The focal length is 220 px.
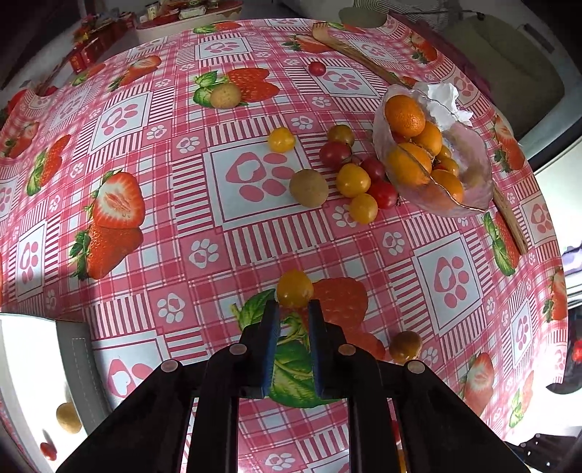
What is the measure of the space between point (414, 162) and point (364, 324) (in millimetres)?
107

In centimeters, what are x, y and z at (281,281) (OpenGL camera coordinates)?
(-0.7, -1.8, -12.6)

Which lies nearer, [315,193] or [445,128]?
[315,193]

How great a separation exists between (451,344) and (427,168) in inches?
5.59

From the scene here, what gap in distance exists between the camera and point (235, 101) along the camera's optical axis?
0.518ft

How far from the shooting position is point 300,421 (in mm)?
111

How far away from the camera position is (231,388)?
57 millimetres

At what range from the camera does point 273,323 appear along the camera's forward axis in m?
0.094

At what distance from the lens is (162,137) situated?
0.151 meters

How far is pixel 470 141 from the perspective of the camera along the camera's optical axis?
0.515 ft

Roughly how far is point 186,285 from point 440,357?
0.193 meters

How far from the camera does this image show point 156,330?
4.48 inches

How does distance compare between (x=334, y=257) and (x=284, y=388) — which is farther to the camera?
(x=334, y=257)

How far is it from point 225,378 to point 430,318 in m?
0.150

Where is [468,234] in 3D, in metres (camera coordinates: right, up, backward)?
(0.171, 0.014, -0.170)

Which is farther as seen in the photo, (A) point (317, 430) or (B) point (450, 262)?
(B) point (450, 262)

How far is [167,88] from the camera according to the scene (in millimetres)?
171

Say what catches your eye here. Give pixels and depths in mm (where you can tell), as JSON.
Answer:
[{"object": "brownish round fruit", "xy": [309, 188], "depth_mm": 135}, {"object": "white tray", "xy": [33, 368]}, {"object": "tan fruit", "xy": [68, 418]}, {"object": "worktop", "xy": [175, 204], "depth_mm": 138}, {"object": "yellow cherry tomato", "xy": [294, 288], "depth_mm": 120}, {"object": "dull yellow-brown fruit", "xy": [405, 345], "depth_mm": 117}]
